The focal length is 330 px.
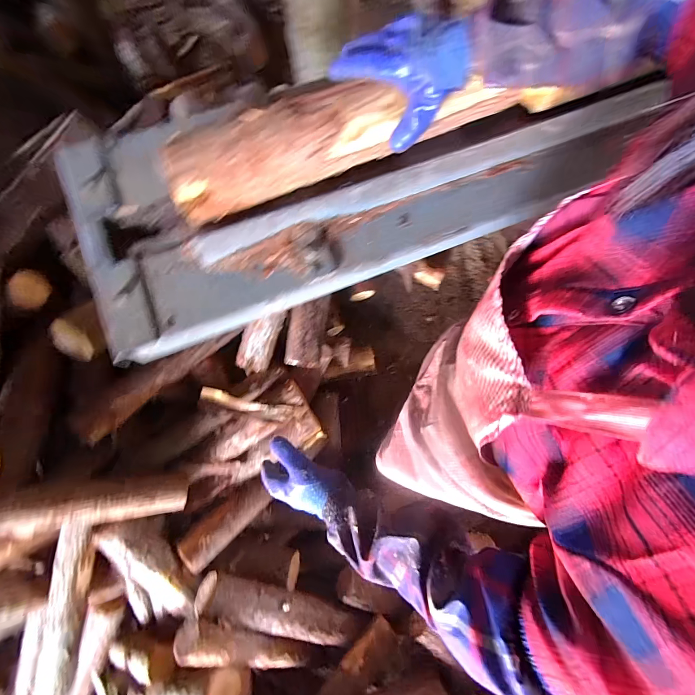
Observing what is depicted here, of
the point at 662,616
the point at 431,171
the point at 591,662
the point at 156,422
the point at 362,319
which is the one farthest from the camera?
the point at 362,319

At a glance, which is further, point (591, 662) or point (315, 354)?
point (315, 354)

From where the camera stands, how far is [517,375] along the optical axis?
0.792 ft

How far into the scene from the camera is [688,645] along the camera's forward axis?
13.4cm

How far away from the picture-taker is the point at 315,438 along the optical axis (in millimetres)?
1045

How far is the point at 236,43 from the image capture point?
1.668 m

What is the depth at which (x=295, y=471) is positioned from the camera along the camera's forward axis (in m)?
0.429

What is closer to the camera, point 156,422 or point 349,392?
point 156,422

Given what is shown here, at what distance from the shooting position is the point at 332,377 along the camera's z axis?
1.274 m

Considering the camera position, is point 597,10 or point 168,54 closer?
point 597,10

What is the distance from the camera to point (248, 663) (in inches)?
33.12

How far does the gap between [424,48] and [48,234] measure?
97.6 centimetres

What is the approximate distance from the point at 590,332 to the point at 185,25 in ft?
7.285

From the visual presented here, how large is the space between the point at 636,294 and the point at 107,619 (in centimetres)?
149.9

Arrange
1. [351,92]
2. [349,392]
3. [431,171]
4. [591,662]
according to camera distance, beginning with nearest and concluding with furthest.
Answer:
[591,662] < [351,92] < [431,171] < [349,392]

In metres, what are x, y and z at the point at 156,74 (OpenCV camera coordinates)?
(-0.970, -1.384, 1.699)

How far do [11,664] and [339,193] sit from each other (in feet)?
5.734

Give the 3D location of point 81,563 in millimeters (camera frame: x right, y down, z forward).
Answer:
(-653, 530, 823)

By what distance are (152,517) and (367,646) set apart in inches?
26.29

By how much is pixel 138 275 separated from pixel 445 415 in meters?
0.489

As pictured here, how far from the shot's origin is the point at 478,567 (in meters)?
0.303

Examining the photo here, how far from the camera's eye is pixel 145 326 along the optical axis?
0.454 metres

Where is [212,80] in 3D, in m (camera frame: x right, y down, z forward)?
(-0.599, -1.190, 1.490)
